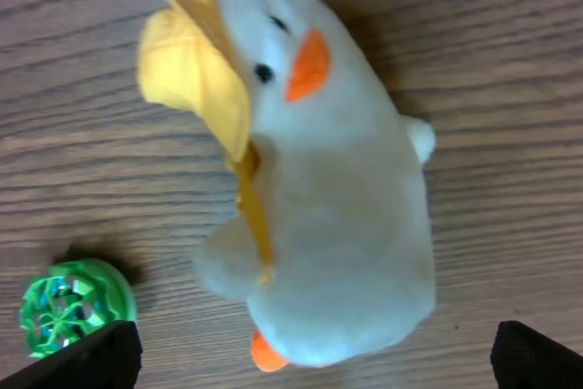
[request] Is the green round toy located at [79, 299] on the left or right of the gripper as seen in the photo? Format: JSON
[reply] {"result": "left"}
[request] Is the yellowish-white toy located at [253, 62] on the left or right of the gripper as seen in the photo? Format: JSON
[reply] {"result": "left"}
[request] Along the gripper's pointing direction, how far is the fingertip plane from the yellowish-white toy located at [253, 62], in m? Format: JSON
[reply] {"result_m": 0.025}
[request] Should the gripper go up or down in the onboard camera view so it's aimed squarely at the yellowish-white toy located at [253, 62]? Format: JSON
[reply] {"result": "up"}
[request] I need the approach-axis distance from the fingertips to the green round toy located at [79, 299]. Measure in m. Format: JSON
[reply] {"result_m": 0.064}
